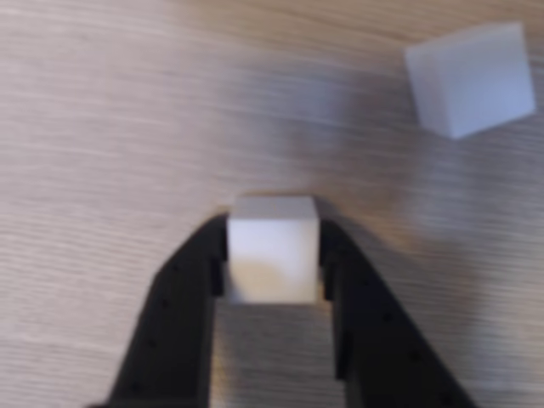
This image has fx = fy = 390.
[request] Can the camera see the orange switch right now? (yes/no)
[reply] No
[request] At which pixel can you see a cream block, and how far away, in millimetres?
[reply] [274, 249], 109 millimetres
